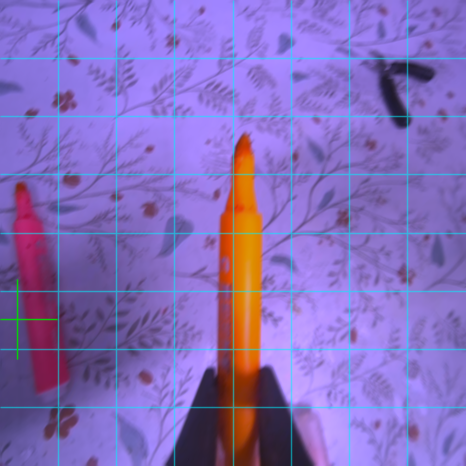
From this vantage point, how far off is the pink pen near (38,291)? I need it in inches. around 5.9 inches
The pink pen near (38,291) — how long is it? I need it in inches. around 4.9 inches
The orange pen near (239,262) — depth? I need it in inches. around 3.4 inches
